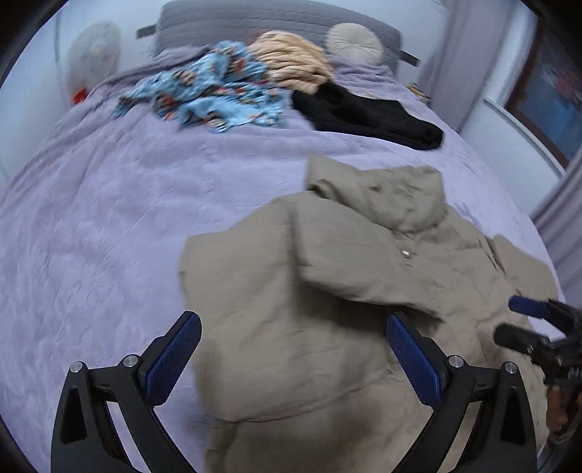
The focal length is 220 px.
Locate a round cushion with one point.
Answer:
(354,43)

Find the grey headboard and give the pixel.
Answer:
(254, 22)

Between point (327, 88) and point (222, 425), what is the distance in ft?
2.265

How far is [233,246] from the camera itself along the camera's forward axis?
0.212 metres

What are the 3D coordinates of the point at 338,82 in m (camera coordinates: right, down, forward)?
(0.205, -0.749, 0.792)

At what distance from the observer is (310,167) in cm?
30.6

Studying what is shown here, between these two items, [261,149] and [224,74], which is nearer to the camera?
[261,149]

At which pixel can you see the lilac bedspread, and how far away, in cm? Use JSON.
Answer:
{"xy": [108, 218], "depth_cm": 24.5}

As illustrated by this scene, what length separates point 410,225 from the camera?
0.953 ft

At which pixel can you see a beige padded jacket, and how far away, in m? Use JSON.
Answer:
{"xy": [327, 309], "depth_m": 0.197}

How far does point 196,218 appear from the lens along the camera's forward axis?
0.269m

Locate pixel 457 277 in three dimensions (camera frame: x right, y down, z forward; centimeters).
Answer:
(25.2, 4.3, 27.8)

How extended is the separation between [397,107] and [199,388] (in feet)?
3.037

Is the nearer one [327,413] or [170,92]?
[327,413]

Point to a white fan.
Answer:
[92,54]

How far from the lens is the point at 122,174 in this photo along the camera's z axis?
29.7 cm

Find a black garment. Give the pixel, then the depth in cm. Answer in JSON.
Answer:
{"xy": [363, 112], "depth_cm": 47.6}

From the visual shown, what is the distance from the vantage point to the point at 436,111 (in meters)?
1.303

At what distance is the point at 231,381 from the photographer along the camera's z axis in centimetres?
14.7

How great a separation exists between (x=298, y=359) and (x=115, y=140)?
1.786 feet

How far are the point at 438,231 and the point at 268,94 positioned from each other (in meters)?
0.467

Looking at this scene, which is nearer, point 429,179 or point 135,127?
point 429,179

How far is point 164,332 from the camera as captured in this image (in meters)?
0.185
